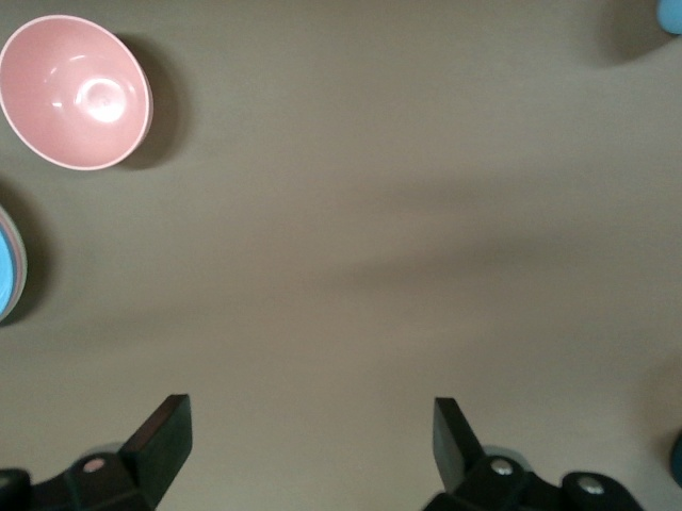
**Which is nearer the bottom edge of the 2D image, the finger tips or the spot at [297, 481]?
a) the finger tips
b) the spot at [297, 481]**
b)

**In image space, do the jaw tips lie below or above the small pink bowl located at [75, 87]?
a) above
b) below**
b)

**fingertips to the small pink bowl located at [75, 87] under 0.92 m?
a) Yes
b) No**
a)

